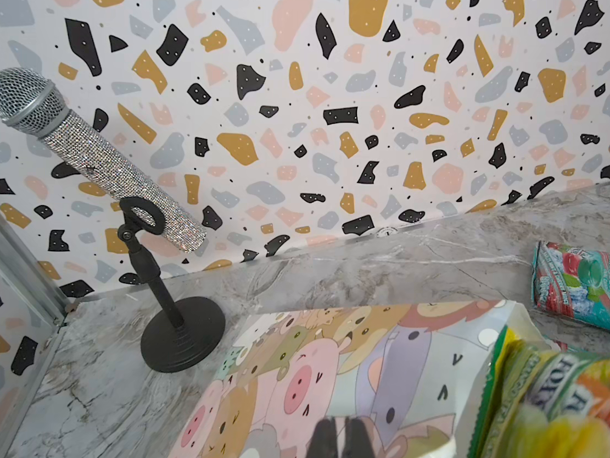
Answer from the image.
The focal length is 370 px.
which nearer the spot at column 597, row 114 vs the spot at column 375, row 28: the spot at column 375, row 28
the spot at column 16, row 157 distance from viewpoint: 54.6 cm
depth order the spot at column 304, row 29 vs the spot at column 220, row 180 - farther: the spot at column 220, row 180
